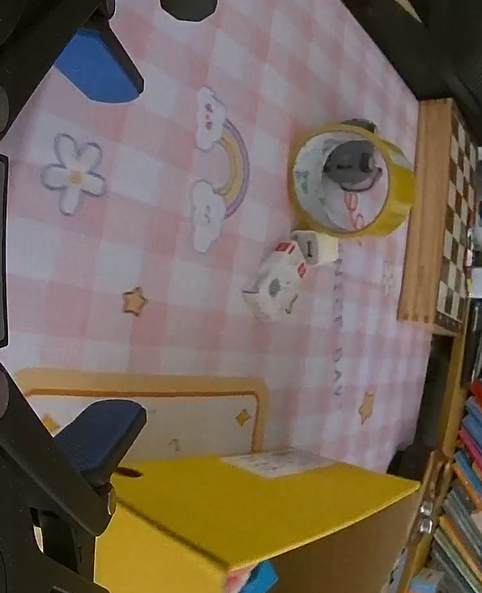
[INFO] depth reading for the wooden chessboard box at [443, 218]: 0.514m.
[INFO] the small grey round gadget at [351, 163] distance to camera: 0.375m.
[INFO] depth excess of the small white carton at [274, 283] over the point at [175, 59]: 0.075m.
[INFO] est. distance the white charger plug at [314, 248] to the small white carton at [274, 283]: 0.044m.
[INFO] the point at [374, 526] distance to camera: 0.324m.
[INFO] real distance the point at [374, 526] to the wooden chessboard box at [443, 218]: 0.346m.
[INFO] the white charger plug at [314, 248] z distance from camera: 0.355m.
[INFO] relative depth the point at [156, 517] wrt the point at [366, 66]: -0.256m.
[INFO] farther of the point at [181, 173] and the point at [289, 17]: The point at [289, 17].
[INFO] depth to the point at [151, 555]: 0.179m.
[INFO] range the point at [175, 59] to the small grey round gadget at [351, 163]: 0.173m.
